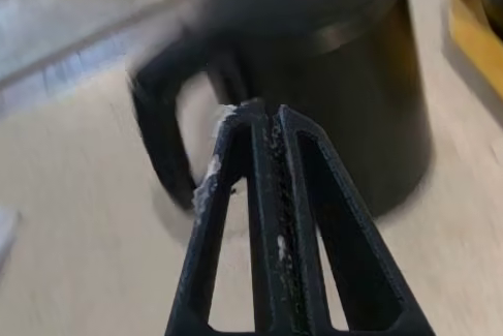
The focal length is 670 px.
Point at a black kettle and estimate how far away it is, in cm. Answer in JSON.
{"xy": [296, 40], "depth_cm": 33.9}
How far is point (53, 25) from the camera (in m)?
2.187
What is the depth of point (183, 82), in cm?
36.0
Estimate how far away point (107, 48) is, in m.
2.044
